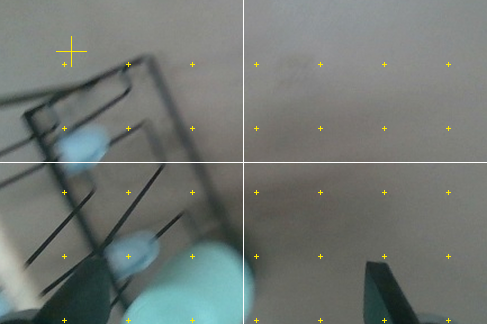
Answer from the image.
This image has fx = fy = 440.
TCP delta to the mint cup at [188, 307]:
Left: 3.8cm; down: 7.0cm; forward: 9.4cm
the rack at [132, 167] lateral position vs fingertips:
Left: 11.2cm
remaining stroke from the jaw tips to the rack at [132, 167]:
23.4cm
